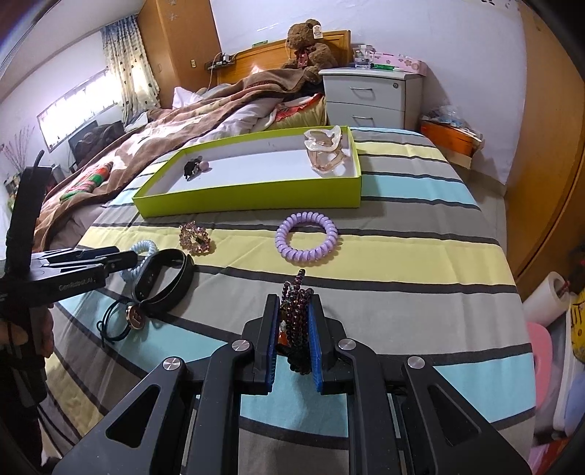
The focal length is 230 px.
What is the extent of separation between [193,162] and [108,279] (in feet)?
0.68

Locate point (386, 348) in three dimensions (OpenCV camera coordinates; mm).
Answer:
(57, 61, 115)

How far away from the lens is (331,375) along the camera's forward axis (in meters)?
0.07

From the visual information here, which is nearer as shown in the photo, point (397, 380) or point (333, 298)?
point (397, 380)

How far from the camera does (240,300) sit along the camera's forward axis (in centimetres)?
15.5

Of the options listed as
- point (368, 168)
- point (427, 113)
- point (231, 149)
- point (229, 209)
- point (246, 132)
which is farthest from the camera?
point (427, 113)

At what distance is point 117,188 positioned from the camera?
508 millimetres

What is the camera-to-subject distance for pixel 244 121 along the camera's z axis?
28.51 inches

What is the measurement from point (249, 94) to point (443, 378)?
3.445ft

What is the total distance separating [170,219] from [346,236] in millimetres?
202

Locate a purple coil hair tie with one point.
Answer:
(306,238)

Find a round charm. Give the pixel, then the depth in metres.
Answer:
[135,316], 0.141 metres

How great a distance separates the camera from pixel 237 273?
0.17 m

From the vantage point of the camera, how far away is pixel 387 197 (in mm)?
208

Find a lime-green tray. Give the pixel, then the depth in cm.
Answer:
(256, 196), 20.9 cm

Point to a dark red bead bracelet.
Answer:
(297, 311)

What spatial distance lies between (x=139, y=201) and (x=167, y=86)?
2413 mm

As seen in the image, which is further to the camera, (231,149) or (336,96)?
(336,96)

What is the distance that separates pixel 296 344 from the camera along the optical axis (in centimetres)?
10.8

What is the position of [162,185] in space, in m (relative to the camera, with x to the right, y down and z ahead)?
(-0.193, -0.091, 0.293)

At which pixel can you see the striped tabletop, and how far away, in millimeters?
[402,256], 158 millimeters

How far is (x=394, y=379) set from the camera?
0.06 meters
